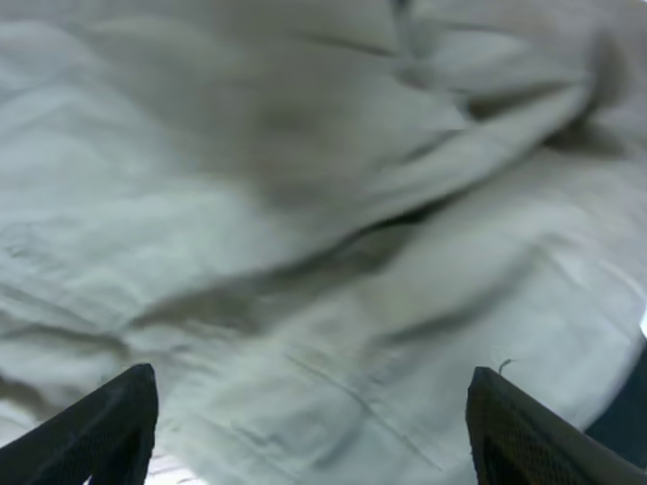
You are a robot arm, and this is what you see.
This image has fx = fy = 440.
[request] Which way, and how far, should the hand shift sideways to be centered on the cloth at 309,201?
[reply] left: 0.4 cm
[request] Going 11 cm along the direction the fingers point: short of the cloth at 309,201 still?
A: Yes
B: No
[reply] A
